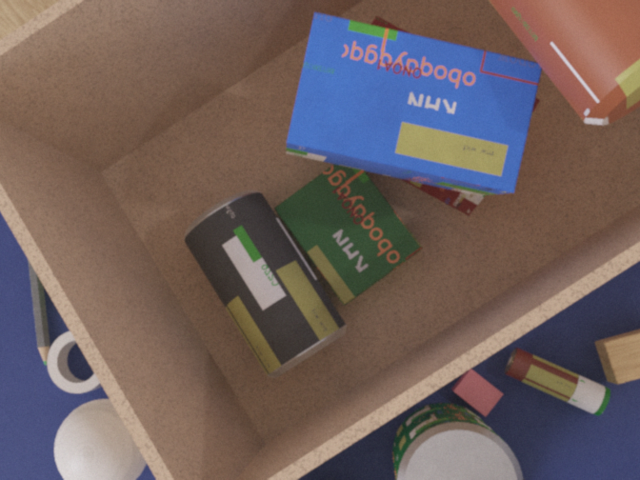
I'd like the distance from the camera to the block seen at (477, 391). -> 0.542 m
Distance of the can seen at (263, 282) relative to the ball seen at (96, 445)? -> 0.158 m
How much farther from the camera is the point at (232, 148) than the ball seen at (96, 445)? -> 0.079 m
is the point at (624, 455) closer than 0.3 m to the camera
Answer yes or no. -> no
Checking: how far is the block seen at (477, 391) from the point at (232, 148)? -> 0.258 m
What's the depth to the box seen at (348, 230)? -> 0.546 m
